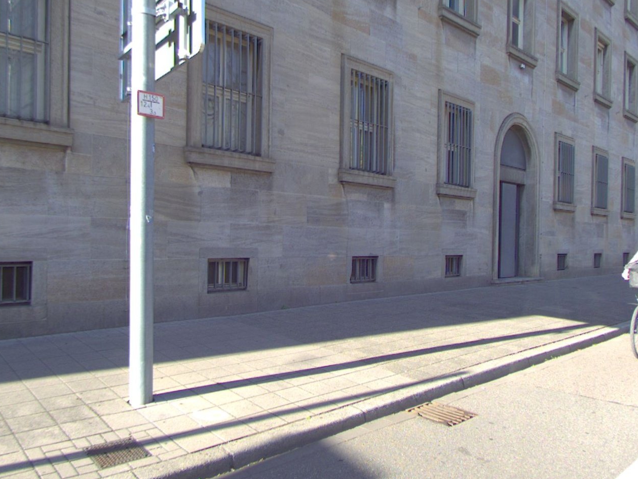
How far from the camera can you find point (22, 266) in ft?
20.1

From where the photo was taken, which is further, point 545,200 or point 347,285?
point 545,200

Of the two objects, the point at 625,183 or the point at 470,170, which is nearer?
the point at 470,170

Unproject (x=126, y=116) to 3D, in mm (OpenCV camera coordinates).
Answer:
(-2697, -1659, 6908)

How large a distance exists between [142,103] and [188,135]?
354 cm

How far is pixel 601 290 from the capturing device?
13832 mm

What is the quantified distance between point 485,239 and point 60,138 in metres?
10.8

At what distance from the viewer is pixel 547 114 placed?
16.2 m

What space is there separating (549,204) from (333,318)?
36.9 ft

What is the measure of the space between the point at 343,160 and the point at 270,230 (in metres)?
2.21

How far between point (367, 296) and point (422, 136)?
3.91 metres

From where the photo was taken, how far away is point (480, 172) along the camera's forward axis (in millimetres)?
13467

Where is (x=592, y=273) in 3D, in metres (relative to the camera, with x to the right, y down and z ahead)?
(9.80, 1.18, 18.73)

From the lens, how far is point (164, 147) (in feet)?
23.9

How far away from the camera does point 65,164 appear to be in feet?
20.7

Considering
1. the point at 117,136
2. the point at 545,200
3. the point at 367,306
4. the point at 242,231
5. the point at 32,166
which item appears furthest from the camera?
the point at 545,200

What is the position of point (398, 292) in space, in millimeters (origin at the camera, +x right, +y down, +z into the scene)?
(1714, 1102, 11125)

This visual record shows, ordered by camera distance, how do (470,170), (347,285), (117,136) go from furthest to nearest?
1. (470,170)
2. (347,285)
3. (117,136)

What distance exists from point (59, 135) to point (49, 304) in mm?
2065

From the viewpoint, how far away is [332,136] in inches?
382

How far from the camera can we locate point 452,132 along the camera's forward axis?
12.4 meters

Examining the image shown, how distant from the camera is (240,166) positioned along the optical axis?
320 inches

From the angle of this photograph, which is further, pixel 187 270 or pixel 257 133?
pixel 257 133
